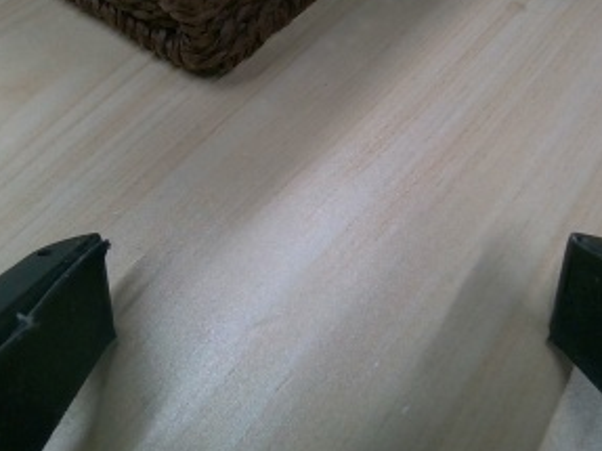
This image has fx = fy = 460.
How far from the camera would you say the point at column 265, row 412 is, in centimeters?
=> I'd estimate 11.4 cm.
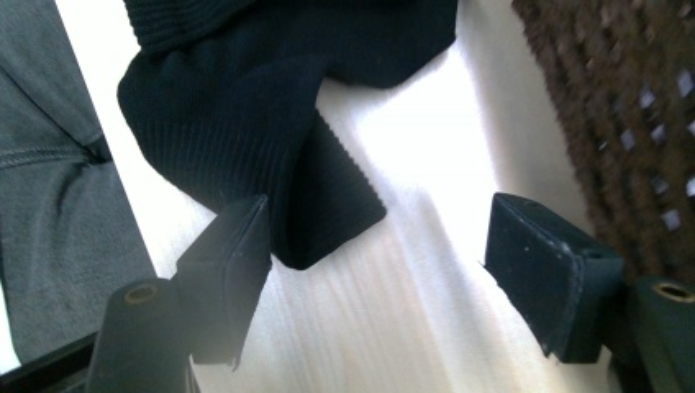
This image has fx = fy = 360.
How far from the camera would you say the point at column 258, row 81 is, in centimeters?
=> I'd estimate 13.4 cm.
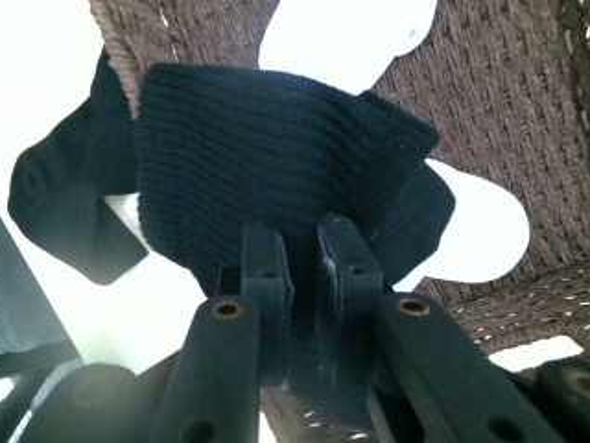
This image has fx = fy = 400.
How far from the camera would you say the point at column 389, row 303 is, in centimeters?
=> I'd estimate 7.4 cm.
